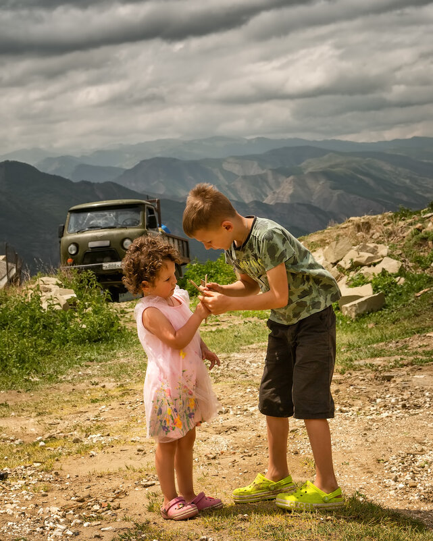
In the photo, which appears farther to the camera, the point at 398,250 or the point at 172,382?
the point at 398,250

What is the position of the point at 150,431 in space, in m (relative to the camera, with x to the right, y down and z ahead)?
(-0.34, 0.82, 3.08)

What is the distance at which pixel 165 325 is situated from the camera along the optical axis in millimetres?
3064

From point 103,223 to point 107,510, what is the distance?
467 inches

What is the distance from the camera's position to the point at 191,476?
10.6ft

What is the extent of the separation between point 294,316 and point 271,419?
630 millimetres

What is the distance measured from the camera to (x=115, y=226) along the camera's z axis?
14648 mm

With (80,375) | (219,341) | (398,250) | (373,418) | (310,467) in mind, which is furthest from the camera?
(398,250)

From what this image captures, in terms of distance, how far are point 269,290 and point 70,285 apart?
35.0 feet

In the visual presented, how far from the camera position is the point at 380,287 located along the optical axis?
10.6 meters

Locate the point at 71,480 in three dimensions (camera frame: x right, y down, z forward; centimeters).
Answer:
(-96, 139, 400)

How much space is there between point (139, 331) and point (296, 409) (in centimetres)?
91

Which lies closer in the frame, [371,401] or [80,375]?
[371,401]

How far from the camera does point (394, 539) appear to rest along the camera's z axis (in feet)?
9.11

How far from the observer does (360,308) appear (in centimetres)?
1009

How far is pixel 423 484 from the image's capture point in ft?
12.1

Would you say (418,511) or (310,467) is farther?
(310,467)

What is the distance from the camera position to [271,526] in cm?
296

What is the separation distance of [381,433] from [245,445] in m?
1.03

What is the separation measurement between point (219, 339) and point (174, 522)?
6.78 m

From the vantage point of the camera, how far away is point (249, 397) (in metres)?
5.87

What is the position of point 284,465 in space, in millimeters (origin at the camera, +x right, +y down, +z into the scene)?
(381, 1098, 3416)

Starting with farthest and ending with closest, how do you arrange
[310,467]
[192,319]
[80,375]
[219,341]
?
[219,341] > [80,375] > [310,467] > [192,319]
